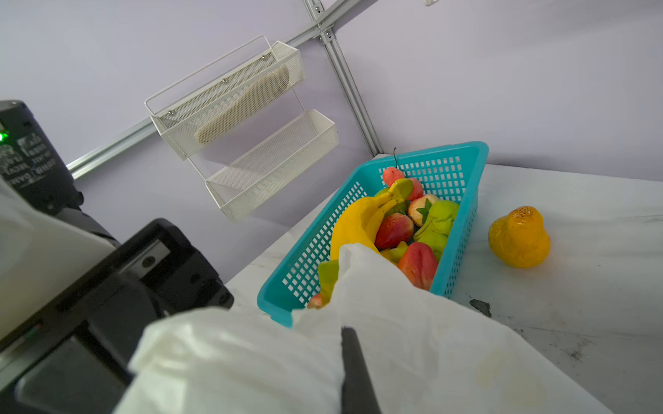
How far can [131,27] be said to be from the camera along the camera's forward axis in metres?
0.53

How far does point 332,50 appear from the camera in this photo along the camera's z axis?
0.72 meters

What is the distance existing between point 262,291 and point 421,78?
0.52m

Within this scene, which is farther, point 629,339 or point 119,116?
point 119,116

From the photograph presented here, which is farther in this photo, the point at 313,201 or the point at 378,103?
the point at 313,201

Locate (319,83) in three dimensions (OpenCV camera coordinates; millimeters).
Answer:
(-33, -341, 741)

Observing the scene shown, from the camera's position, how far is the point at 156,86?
57.6 centimetres

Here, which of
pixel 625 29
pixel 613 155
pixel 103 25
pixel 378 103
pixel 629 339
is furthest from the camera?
pixel 378 103

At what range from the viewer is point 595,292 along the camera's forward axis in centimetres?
27.7

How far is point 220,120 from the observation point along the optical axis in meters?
0.52

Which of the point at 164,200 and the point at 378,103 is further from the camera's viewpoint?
the point at 378,103

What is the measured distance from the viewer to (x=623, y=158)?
35.6 cm

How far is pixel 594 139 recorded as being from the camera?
0.37 metres

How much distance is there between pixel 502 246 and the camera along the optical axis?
12.82 inches

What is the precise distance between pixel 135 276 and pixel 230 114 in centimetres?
47.2

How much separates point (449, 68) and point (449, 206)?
274mm

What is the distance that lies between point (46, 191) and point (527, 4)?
53.2 cm

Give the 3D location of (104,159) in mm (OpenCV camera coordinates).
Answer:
(-482, -96, 552)

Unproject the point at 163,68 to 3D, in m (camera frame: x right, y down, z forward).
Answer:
(-0.378, -0.293, 0.573)

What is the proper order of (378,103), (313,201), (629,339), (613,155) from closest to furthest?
(629,339) < (613,155) < (378,103) < (313,201)

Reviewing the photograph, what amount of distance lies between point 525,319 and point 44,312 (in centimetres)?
38.6

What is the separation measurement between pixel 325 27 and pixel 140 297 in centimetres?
75.1

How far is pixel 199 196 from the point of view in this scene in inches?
26.12
